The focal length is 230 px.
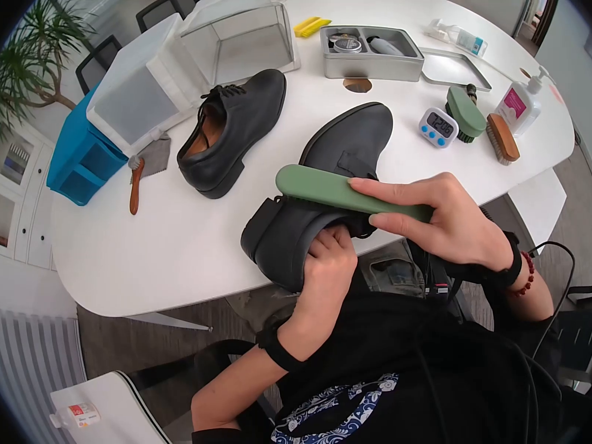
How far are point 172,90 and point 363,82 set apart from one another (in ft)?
1.318

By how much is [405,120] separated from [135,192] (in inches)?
22.65

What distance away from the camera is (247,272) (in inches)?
12.92

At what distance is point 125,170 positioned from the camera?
442 mm

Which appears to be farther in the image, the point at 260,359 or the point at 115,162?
the point at 115,162

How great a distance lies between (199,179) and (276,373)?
0.957ft

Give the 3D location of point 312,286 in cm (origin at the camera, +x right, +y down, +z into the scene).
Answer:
(1.7, 6.8, 23.6)

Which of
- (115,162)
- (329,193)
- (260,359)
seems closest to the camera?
(329,193)

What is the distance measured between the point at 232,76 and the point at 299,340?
578 mm

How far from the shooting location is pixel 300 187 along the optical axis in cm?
21.9

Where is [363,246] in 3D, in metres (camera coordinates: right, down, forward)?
(0.094, 0.034, 0.308)

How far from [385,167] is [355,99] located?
0.165m

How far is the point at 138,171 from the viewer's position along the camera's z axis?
423 millimetres

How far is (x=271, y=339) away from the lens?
9.40 inches

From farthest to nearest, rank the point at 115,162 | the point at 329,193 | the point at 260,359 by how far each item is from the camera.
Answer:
the point at 115,162
the point at 260,359
the point at 329,193

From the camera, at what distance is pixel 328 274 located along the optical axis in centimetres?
23.8

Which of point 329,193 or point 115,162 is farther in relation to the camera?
point 115,162

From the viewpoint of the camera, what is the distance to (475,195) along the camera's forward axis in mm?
302

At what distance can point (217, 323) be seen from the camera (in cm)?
103.7

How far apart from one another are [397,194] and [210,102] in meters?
0.298

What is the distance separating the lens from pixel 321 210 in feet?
0.803

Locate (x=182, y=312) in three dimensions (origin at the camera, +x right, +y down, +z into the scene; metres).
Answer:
(-0.608, 0.480, 1.041)

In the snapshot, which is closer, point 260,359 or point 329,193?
point 329,193
